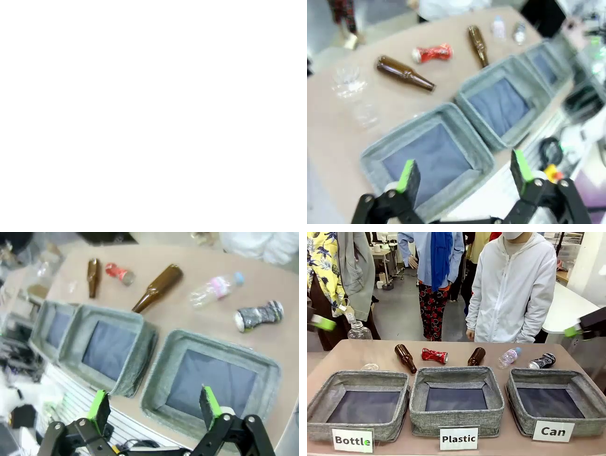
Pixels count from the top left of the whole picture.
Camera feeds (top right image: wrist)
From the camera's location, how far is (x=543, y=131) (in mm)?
802

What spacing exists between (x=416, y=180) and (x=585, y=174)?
1.025 metres

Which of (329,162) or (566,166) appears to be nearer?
(329,162)

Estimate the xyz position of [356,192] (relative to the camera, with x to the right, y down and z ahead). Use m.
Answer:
(-0.265, 0.205, 0.355)

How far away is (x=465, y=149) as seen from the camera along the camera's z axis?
0.485 meters

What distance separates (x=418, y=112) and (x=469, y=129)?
15.9 cm

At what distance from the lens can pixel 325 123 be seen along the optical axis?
1.252 feet

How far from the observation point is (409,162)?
0.408ft

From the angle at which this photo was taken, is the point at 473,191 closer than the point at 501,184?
Yes

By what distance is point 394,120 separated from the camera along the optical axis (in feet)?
1.498

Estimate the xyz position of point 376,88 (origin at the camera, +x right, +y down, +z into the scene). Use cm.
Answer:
(-24.2, -7.7, 46.6)

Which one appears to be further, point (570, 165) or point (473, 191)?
point (570, 165)

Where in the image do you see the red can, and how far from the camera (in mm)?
(432, 52), 522 mm

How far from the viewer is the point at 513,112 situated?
0.588m

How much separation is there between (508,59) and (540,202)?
545 millimetres

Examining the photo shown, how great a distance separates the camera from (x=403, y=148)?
0.434m

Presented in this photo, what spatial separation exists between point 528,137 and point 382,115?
1.657ft

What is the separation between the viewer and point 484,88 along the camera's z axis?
1.892ft
